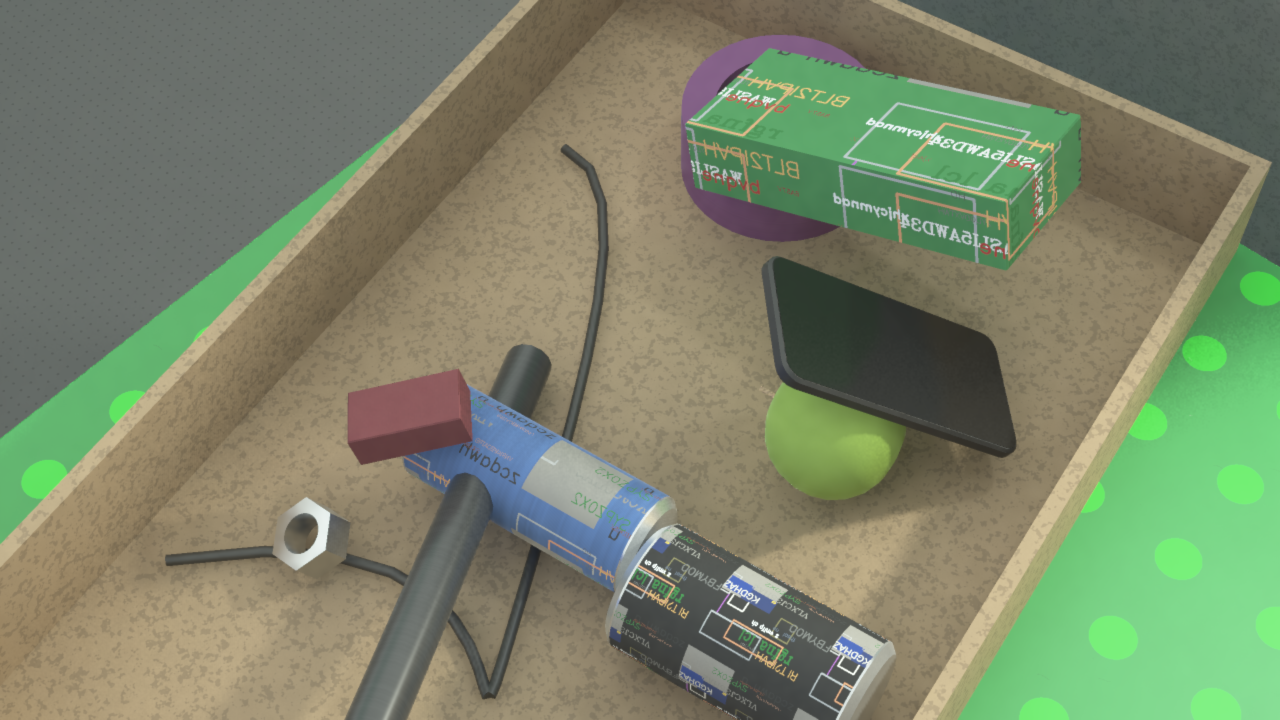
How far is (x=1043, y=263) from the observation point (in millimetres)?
1037

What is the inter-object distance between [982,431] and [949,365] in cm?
3.7

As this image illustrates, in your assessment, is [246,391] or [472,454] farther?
[246,391]

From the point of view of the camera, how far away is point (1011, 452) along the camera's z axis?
938 mm

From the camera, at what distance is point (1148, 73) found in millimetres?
1370

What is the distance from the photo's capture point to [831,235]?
3.446ft

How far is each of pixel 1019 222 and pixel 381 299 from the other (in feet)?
1.14

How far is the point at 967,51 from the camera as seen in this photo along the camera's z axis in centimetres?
103.9

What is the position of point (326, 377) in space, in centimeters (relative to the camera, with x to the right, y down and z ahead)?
(-16.6, 0.9, 100.0)

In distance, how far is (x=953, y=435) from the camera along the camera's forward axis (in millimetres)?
917

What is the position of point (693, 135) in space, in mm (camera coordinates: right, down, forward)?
(28, -117, 978)

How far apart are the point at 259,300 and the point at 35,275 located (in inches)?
48.78

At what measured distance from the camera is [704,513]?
3.115 feet

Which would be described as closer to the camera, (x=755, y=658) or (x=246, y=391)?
(x=755, y=658)

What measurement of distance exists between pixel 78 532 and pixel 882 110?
1.468ft

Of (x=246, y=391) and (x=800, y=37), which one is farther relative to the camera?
(x=800, y=37)

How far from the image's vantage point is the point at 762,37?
1.07 metres
